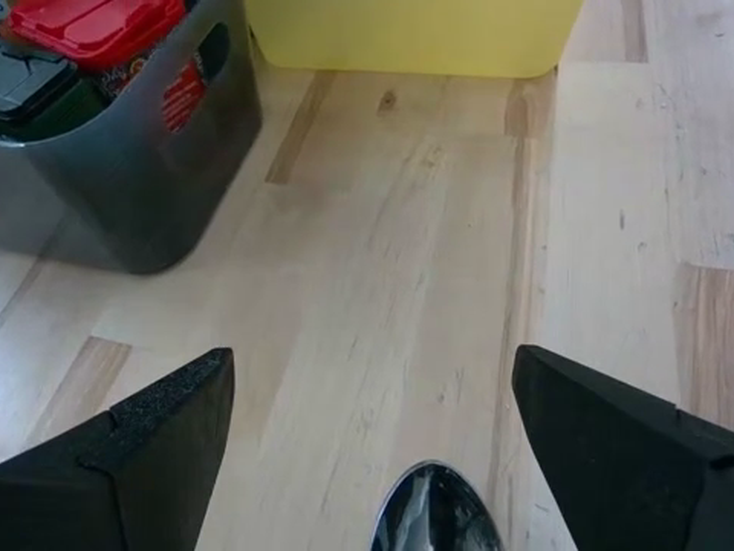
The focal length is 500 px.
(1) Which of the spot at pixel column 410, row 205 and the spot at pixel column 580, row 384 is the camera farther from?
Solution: spot at pixel column 410, row 205
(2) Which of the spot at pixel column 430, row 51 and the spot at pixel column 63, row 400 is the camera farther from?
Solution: spot at pixel column 430, row 51
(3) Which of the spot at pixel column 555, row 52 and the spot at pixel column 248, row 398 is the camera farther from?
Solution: spot at pixel column 555, row 52
